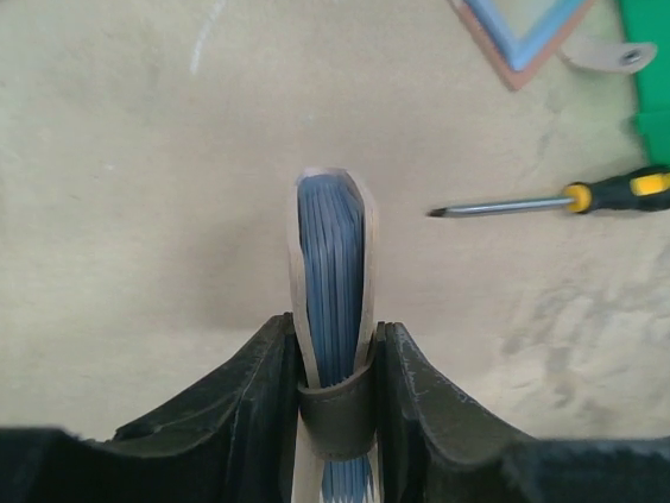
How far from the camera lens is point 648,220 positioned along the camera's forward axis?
0.350 metres

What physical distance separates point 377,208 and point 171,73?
0.384 feet

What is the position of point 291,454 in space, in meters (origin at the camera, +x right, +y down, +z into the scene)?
(-0.010, 0.046, 0.116)

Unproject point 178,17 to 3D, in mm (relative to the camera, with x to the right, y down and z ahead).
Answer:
(-66, -100, 219)

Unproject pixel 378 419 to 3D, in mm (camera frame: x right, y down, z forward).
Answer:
(11, 43, 131)

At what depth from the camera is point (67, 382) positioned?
231 millimetres

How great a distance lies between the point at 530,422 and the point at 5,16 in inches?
14.29

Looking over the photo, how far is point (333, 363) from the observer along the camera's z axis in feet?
0.424

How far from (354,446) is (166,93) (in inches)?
6.60

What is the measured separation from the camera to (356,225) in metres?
0.135

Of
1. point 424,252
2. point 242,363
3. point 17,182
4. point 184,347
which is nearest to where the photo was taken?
point 242,363

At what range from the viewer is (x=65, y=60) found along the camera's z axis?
208 mm

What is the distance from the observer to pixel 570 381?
35.2 centimetres

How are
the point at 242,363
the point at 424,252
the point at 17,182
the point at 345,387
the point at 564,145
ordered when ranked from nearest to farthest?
the point at 242,363
the point at 345,387
the point at 17,182
the point at 424,252
the point at 564,145

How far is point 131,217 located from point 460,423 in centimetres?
19.2

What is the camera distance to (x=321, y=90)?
9.75 inches

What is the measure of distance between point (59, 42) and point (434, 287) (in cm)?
21.4

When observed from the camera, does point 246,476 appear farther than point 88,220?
No

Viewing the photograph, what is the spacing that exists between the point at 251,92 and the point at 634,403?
36.5 centimetres

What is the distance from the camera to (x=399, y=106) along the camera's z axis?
10.40 inches

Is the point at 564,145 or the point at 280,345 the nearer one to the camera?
the point at 280,345

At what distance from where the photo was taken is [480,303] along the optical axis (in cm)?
30.8

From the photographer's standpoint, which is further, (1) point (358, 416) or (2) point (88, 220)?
(2) point (88, 220)
